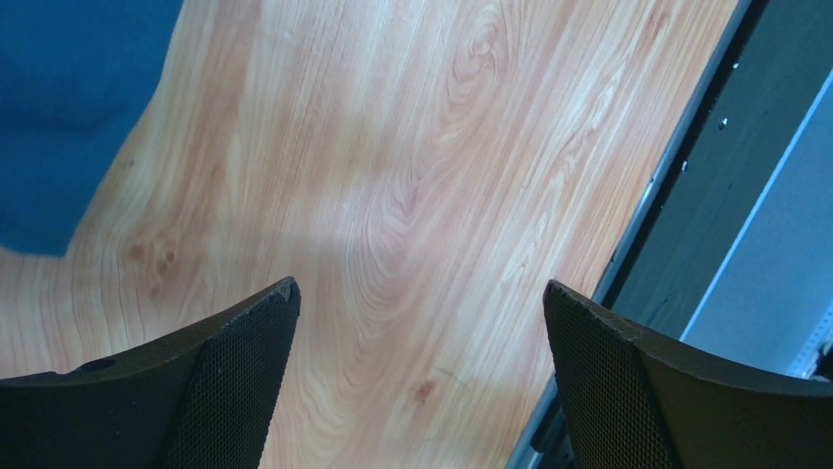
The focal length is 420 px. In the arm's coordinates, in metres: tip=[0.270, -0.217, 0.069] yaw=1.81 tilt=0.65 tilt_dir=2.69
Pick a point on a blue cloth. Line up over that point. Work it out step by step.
Blue cloth: at (82, 46)
Where the gripper would land: (363, 231)
Offset right in the image ≈ -0.091 m
Offset up in the image ≈ 0.079 m
Image right, in the arm's axes = (cos(yaw), sin(yaw)) = (cos(1.81), sin(1.81)) = (-0.237, 0.972)
Image up, in the arm's axes = (-sin(yaw), cos(yaw)) = (-0.972, -0.237)
Move = offset right × image right + offset up × image up = -0.091 × (-0.237, 0.972) + 0.079 × (-0.972, -0.237) = (-0.055, -0.107) m
New position = tip + move = (0.270, -0.217) + (-0.055, -0.107) = (0.215, -0.324) m
Distance to move = √((-0.055)² + (-0.107)²) = 0.120 m
Already lined up (within 0.02 m)? 0.120 ≥ 0.02, so no
